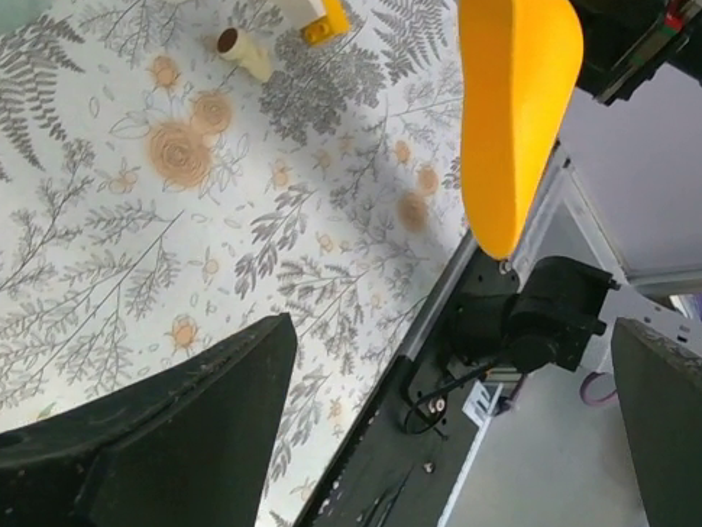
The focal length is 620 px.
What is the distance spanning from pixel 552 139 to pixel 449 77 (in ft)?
1.437

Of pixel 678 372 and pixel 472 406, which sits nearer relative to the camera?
pixel 678 372

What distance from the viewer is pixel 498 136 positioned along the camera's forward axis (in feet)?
0.719

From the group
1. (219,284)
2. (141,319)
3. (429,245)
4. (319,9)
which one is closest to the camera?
(141,319)

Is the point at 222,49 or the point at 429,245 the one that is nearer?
the point at 222,49

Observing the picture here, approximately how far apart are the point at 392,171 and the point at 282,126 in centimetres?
11.8

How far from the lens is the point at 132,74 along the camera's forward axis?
426 mm

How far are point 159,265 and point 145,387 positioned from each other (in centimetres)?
32.9

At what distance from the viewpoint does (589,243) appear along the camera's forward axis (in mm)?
785

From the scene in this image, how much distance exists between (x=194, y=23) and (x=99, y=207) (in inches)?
5.94

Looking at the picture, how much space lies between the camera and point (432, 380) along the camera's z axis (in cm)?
55.4

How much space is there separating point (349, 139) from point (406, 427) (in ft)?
0.821

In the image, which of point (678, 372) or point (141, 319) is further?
point (141, 319)

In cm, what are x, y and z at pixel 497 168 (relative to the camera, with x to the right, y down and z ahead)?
(5.3, -3.4, 21.9)

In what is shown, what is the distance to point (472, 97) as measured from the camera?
23.0 centimetres

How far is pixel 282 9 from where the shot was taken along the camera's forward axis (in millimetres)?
503

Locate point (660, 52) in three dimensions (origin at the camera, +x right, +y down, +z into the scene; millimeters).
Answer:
(133, -91, 247)

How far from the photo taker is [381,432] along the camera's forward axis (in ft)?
1.704

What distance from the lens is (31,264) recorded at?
0.377 meters

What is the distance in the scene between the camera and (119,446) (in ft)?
0.261

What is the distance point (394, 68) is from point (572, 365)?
0.316m

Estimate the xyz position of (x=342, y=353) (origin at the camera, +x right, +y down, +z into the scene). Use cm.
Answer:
(-0.5, 7.2, 50.6)

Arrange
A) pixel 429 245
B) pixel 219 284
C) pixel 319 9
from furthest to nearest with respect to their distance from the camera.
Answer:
pixel 429 245 → pixel 319 9 → pixel 219 284
